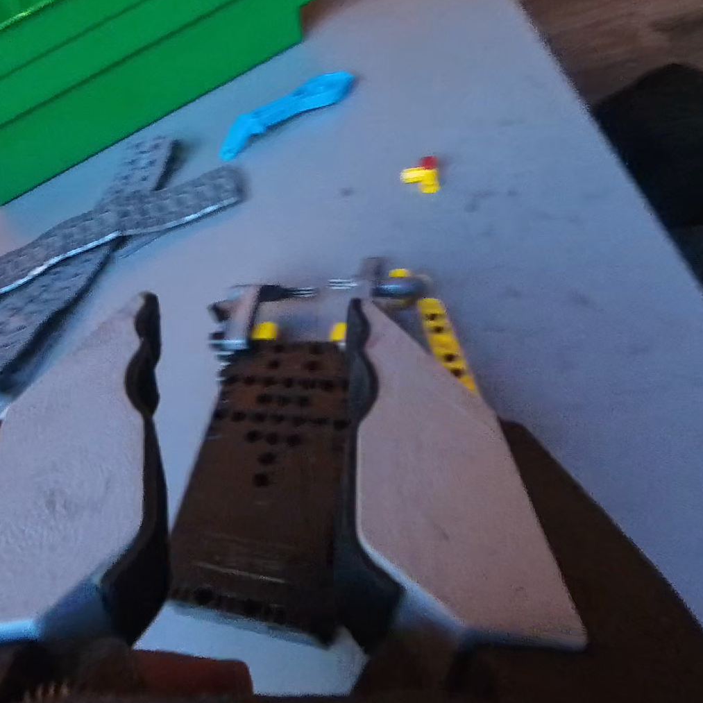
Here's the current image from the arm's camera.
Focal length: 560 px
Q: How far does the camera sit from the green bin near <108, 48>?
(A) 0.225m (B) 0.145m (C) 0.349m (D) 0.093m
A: C
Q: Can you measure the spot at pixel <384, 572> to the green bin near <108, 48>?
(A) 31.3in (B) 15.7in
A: B
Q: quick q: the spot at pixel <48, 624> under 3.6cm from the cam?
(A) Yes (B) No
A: B
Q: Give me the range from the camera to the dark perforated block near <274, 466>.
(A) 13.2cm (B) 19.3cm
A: B
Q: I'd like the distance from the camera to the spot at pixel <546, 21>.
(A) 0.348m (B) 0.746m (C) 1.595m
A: C
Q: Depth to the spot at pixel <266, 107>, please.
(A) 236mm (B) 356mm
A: B
